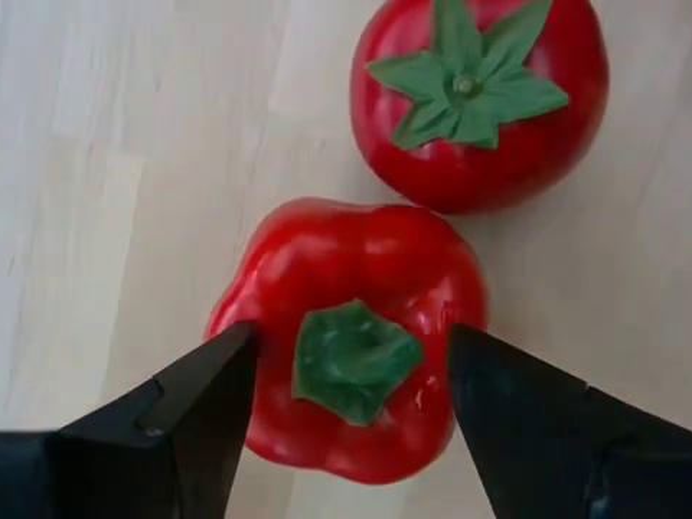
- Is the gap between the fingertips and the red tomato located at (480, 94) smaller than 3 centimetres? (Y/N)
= N
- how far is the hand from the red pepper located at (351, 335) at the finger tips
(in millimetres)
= 11
